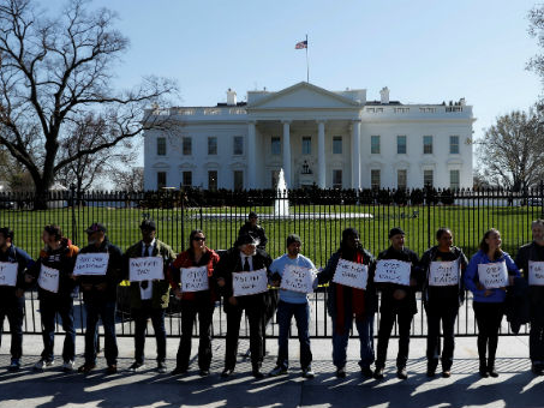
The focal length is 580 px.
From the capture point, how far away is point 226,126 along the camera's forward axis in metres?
62.4

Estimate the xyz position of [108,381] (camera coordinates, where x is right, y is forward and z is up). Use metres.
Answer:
(-1.83, 6.68, -2.00)

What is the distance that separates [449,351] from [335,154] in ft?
185

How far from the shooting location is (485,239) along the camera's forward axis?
6.41m

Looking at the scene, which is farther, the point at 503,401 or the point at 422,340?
the point at 422,340

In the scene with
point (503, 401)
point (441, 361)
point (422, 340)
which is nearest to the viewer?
point (503, 401)

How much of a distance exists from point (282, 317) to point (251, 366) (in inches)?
36.6

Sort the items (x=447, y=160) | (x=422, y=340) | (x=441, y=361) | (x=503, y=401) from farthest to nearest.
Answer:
1. (x=447, y=160)
2. (x=422, y=340)
3. (x=441, y=361)
4. (x=503, y=401)

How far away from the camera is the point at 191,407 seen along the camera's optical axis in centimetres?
578

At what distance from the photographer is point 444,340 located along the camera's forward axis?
21.5 feet

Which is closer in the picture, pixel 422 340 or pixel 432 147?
pixel 422 340

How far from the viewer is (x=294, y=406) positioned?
5767 millimetres

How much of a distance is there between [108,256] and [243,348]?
2.40 metres

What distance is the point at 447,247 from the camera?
6497mm

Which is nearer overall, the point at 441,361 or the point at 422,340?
the point at 441,361

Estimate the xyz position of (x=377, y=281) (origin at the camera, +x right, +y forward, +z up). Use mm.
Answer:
(1188, 6467, -871)

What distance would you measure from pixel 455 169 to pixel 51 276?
58.5 meters

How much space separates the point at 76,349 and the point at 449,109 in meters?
58.5

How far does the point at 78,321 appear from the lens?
9.70 metres

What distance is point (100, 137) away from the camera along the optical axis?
45.4 meters

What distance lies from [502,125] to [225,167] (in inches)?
1118

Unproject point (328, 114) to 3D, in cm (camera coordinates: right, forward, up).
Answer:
(558, 5707, 883)

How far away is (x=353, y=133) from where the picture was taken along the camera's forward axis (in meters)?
57.3
